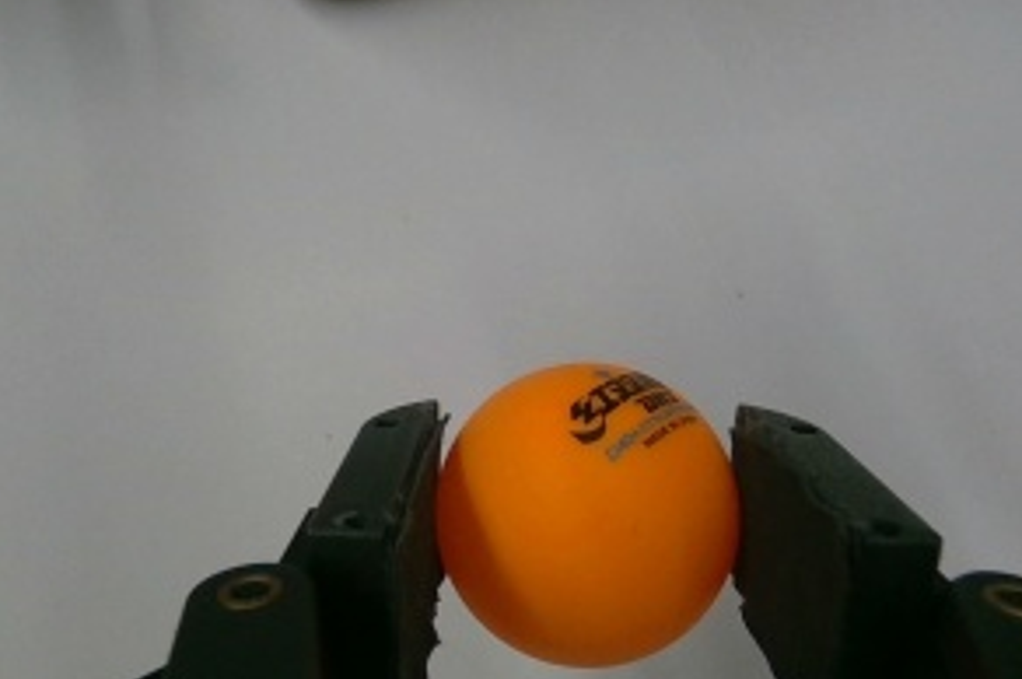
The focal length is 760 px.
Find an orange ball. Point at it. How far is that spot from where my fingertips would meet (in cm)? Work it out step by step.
Where the fingertips would meet: at (569, 450), depth ≈ 11.2 cm
Orange ball: at (586, 477), depth ≈ 7.3 cm
Ahead = object depth − fingertip depth = 7.3 − 11.2 = -3.9 cm
Right of the fingertips ≈ -0.2 cm
Down from the fingertips ≈ 0.0 cm
Total distance = √(ahead² + right² + down²) = √((-3.9)² + (-0.2)² + 0.0²) = 3.9 cm
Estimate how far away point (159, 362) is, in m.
0.22
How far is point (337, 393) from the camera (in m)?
0.22
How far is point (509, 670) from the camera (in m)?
0.19
